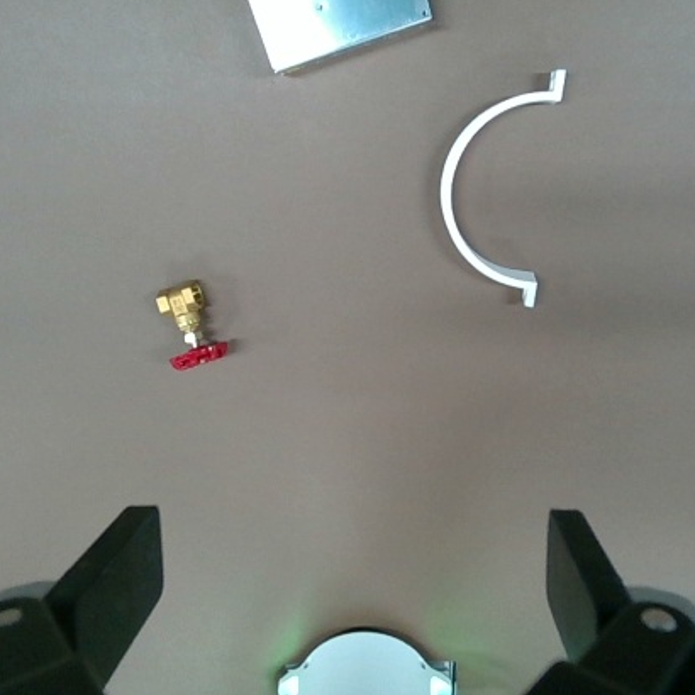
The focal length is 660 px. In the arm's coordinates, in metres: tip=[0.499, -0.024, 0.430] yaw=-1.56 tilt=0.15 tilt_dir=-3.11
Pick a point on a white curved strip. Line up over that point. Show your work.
White curved strip: at (522, 280)
Where the gripper would land: (381, 249)
Gap right in the picture ≈ 0.123 m
Gap up in the picture ≈ -0.025 m
Picture right, in the arm's axes = (cos(yaw), sin(yaw)) = (cos(-1.56), sin(-1.56)) = (0.011, -1.000)
Picture up, in the arm's axes = (-sin(yaw), cos(yaw)) = (1.000, 0.011)
Move = gap right × picture right + gap up × picture up = 0.123 × (0.011, -1.000) + (-0.025) × (1.000, 0.011) = (-0.024, -0.123) m
New position = tip + move = (0.499, -0.024) + (-0.024, -0.123) = (0.475, -0.147) m
Distance to move = √((-0.024)² + (-0.123)²) = 0.125 m
Lined up to begin with (within 0.02 m)? 0.125 ≥ 0.02, so no
